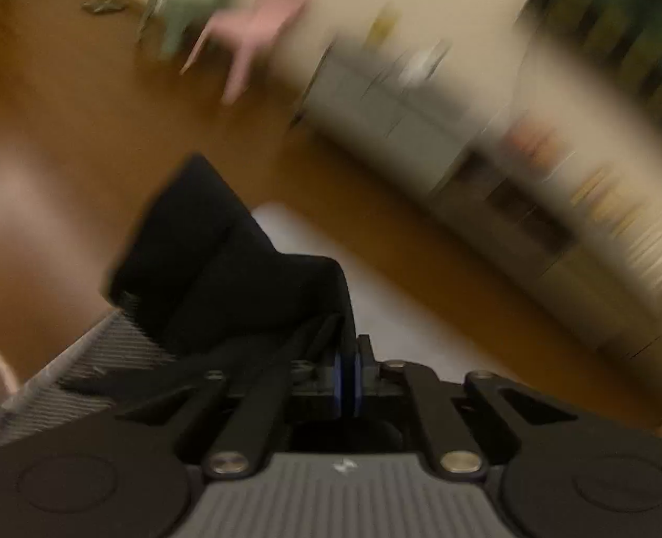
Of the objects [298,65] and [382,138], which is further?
[298,65]

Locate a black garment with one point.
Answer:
[217, 267]

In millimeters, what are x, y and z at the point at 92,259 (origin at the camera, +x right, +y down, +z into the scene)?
(-637, -19, 909)

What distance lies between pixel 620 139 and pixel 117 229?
1.831 meters

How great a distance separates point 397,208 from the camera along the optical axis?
1.520m

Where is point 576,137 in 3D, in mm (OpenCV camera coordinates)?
(997, -529, 1316)

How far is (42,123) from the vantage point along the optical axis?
3.591ft

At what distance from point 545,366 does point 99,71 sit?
223.6cm

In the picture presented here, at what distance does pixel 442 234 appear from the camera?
1526mm

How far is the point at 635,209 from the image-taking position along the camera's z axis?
1.297 metres

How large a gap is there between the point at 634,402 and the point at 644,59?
1.465m

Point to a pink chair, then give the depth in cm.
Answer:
(259, 30), 156.2 cm

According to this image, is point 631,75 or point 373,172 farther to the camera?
point 373,172

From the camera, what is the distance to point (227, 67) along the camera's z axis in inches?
70.96

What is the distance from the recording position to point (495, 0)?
3.971 ft

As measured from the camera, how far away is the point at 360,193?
149.8cm

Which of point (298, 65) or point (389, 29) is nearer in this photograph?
point (389, 29)

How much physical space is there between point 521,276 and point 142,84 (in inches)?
70.50

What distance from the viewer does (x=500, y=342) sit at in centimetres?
125.0

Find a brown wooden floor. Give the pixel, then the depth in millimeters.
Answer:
(54, 89), 1221 millimeters
